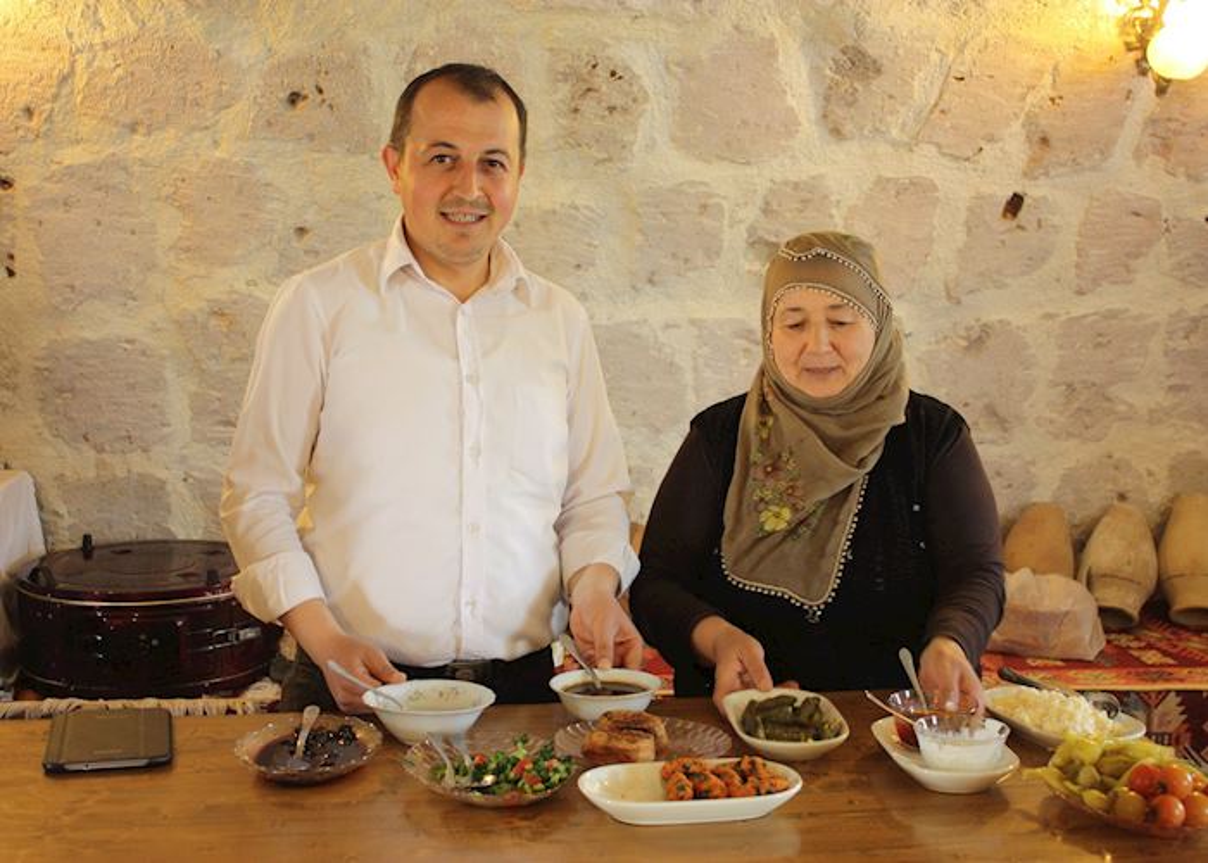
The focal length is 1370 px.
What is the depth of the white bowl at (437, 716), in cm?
186.3
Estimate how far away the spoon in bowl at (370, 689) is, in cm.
190.4
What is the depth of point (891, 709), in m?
1.959
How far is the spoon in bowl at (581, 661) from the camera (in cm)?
209.3
